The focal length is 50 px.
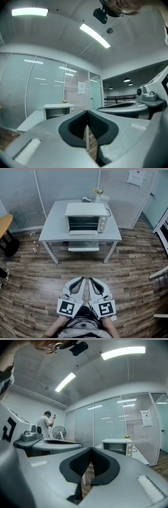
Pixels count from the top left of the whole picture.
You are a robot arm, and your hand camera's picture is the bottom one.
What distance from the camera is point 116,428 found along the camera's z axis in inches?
50.49

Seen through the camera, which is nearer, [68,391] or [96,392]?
[96,392]

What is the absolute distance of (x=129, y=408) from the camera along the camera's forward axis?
1080mm

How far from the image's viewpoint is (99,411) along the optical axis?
5.784ft

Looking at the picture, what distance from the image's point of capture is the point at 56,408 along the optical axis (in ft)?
10.158

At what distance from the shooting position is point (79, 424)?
232.6cm

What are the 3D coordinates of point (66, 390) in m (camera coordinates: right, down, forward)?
(-1.167, -2.119, 2.742)

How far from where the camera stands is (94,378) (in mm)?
1870

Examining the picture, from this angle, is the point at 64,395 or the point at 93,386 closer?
the point at 93,386

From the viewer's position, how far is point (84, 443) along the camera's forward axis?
1.996 metres

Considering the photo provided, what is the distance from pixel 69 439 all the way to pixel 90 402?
210.5 cm

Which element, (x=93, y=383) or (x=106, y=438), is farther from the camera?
(x=93, y=383)

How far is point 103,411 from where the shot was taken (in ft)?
5.394

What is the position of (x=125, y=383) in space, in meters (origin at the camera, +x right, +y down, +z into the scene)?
(1.505, -1.560, 1.141)

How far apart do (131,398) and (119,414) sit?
68.7 cm

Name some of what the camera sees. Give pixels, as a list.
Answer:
- person [46,425]

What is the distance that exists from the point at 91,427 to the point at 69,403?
2.436 meters

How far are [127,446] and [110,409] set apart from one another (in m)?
1.375
